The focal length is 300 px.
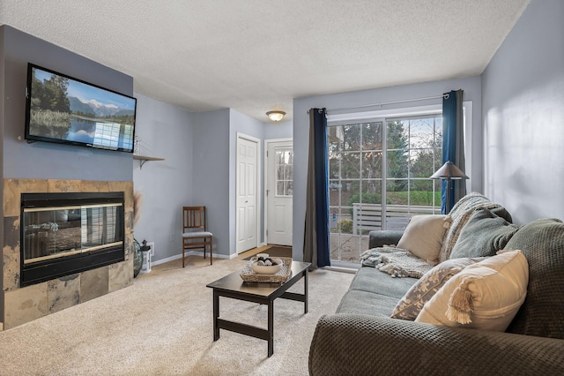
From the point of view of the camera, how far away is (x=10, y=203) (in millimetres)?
2465

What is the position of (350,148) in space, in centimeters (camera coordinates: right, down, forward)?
(98, -56, 429)

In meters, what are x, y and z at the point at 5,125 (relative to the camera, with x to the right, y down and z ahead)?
(-2.28, -0.51, 2.47)

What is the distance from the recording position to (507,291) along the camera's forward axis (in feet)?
3.14

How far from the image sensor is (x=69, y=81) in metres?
2.81

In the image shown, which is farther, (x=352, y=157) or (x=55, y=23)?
(x=352, y=157)

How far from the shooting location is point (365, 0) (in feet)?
6.98

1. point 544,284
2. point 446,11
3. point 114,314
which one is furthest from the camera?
point 114,314

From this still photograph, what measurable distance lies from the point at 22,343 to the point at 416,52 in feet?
13.6

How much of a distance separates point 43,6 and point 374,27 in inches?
100

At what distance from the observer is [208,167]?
17.1 ft

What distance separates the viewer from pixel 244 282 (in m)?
2.23

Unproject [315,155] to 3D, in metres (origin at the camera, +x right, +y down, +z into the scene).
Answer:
(0.48, -0.45, 4.22)

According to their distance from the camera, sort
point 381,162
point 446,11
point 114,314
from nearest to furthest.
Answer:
point 446,11
point 114,314
point 381,162

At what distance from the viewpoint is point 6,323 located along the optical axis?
2.43 metres

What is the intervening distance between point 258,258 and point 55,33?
103 inches

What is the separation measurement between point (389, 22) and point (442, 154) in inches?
73.1

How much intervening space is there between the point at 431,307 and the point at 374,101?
133 inches

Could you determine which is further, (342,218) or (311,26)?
(342,218)

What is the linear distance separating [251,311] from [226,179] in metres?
2.66

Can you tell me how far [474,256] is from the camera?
1582mm

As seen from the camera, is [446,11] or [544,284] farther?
[446,11]

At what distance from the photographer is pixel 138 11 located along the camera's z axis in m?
2.26
